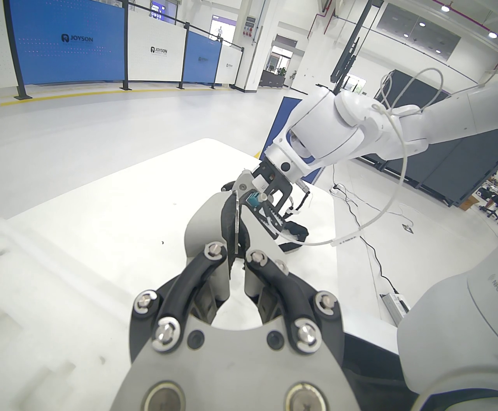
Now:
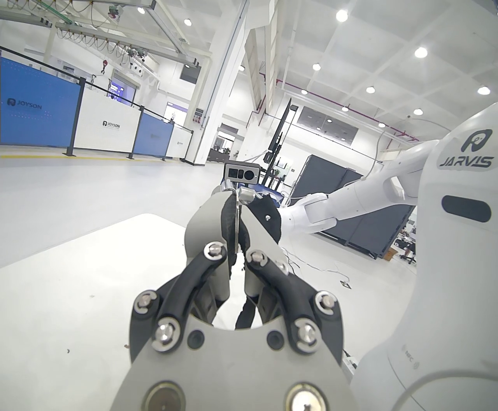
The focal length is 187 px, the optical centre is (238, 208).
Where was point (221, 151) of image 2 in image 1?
[275, 72]
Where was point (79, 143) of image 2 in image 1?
[132, 75]
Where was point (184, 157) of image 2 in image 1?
[234, 83]
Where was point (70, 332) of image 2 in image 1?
[160, 229]
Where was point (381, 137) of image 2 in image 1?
[490, 52]
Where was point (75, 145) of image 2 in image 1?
[129, 78]
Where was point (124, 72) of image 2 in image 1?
out of view
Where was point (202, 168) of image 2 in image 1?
[254, 95]
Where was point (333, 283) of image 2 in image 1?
[393, 226]
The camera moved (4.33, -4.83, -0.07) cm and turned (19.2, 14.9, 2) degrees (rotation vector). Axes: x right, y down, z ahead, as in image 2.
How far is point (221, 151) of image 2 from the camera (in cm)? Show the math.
Same point in image 1: (275, 72)
Lens distortion: small
Corrected for the turn = (275, 72) rotated by (-19.2, -14.9, -2) degrees = (221, 152)
Disparity in y = 152 − 151 = 1 px, too small to triangulate
Depth ≈ 725.3 cm
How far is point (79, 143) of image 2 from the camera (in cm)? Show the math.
Same point in image 1: (132, 75)
Lens distortion: too large to triangulate
Depth ≈ 286.5 cm
